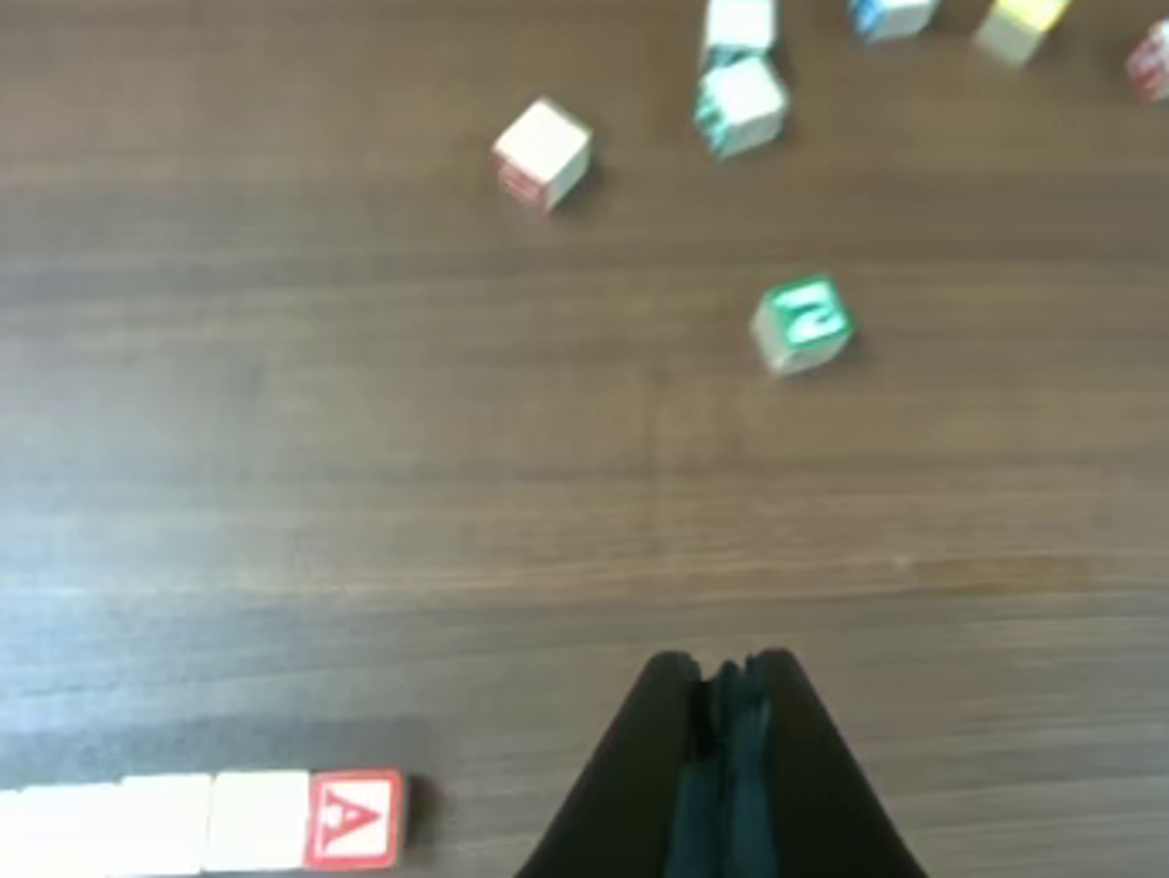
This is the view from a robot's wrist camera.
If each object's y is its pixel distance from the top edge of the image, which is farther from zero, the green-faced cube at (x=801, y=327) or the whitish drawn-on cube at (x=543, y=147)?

the green-faced cube

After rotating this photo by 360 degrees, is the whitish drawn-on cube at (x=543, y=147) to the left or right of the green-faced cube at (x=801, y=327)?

left

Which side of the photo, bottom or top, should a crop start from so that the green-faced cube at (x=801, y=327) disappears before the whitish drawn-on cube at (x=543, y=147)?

bottom

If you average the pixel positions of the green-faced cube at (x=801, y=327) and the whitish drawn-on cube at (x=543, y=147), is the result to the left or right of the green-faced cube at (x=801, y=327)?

left

